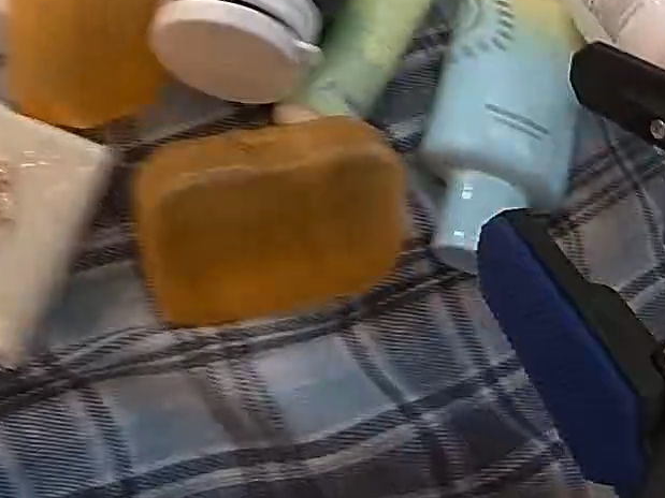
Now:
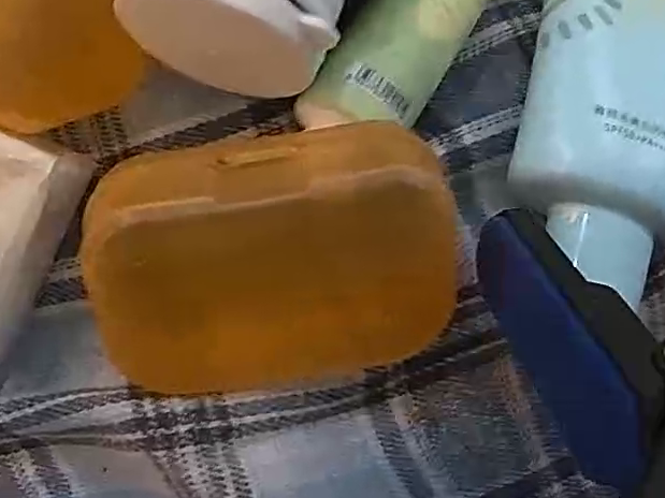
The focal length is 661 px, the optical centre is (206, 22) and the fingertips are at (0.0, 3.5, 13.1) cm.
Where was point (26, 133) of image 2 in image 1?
[73, 130]
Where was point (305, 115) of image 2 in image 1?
[285, 115]
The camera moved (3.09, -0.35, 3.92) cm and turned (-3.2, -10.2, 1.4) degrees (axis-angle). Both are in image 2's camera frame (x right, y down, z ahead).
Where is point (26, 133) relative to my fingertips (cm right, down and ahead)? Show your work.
Match in image 1: (73, 130)
Lens distortion: small
With the camera's turn undone = (73, 130) rotated by (3.2, 10.2, -1.4) degrees = (195, 92)
Shift in x = 195 - 26 = 169 px
Pixels from centre = 195 - 206 = -11 px
Depth = (focal length · move right - pixels from centre · move ahead) / shift = (661 · 3.09 - (-11) · 3.92) / 169 = (2042.49 - (-43.12)) / 169 = 2085.61 / 169 = 12.3 cm
Right of the camera ≈ -3.5 cm
Down from the camera ≈ 2.2 cm
Offset = (right, down, depth) - fingertips = (-3.5, 2.2, 12.3) - (0.0, 3.5, 13.1) = (-3.5, -1.3, -0.8) cm
Would the fingertips close on that exact spot? maybe
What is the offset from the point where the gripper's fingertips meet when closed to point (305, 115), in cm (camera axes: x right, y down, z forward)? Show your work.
Match in image 1: (285, 115)
Lens distortion: small
With the camera's turn undone = (285, 115) rotated by (3.2, 10.2, -1.4) degrees = (409, 77)
Shift in x = 409 - 305 = 104 px
Pixels from centre = 409 - 206 = 203 px
Depth = (focal length · move right - pixels from centre · move ahead) / shift = (661 · 3.09 - 203 · 3.92) / 104 = (2042.49 - 795.76) / 104 = 1246.73 / 104 = 12.0 cm
Right of the camera = (x - centre x) · depth / focal length = (305 - 206) · 12.0 / 661 = 1.8 cm
Down from the camera = (y - centre y) · depth / focal length = (115 - 22) · 12.0 / 661 = 1.7 cm
Offset = (right, down, depth) - fingertips = (1.8, 1.7, 12.0) - (0.0, 3.5, 13.1) = (1.8, -1.8, -1.1) cm
Would the fingertips close on that exact spot? no
